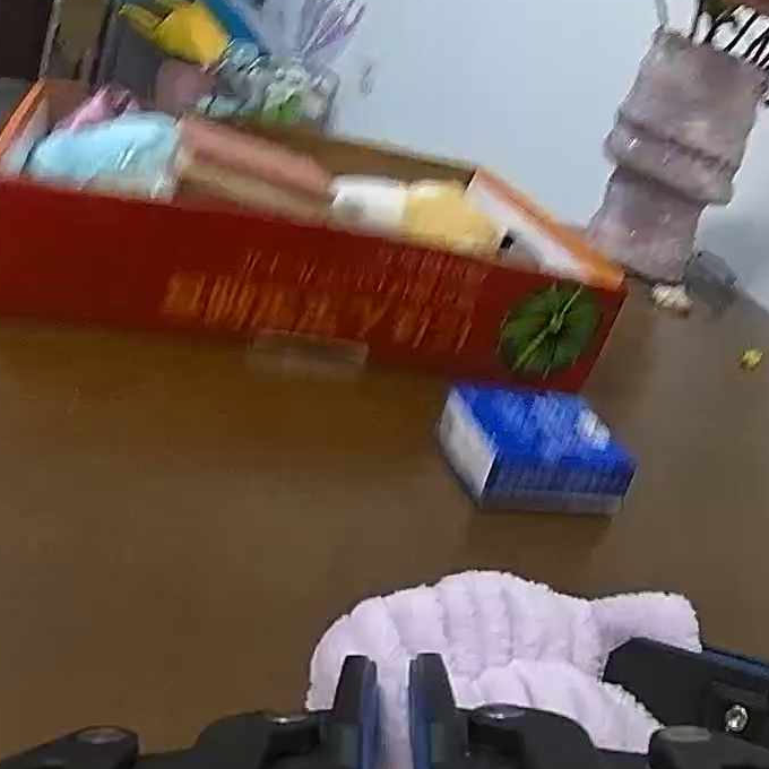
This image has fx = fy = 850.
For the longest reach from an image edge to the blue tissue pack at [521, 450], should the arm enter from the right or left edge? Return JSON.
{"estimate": "left"}
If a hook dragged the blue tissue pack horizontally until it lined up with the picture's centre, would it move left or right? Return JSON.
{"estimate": "left"}
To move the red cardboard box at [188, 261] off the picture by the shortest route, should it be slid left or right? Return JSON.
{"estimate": "left"}
